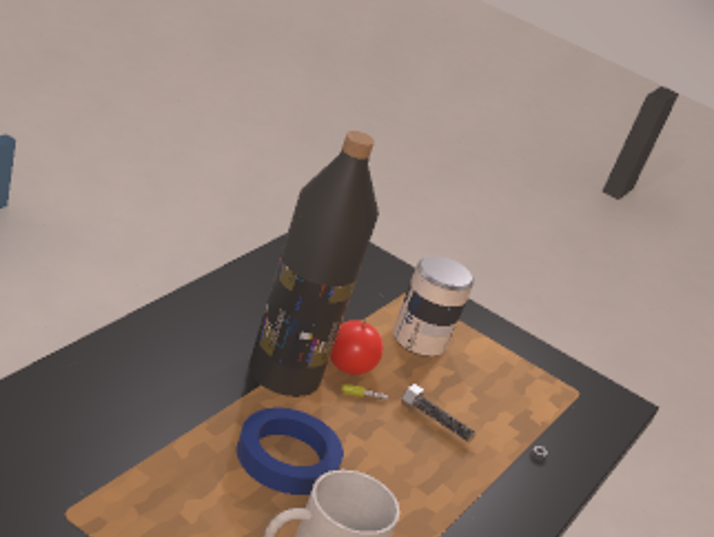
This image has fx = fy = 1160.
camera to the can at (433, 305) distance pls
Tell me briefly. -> Estimated at 1.44 metres.
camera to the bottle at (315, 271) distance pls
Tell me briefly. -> Estimated at 1.25 metres.
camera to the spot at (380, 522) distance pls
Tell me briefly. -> Estimated at 1.10 metres.
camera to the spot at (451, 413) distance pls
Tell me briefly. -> Estimated at 1.39 metres.
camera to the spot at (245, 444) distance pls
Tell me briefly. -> Estimated at 1.20 metres.
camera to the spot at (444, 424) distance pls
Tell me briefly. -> Estimated at 1.35 metres.
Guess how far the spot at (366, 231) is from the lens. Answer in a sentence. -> I'd say 1.24 metres.
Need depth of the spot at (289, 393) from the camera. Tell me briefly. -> 1.33 metres or so.
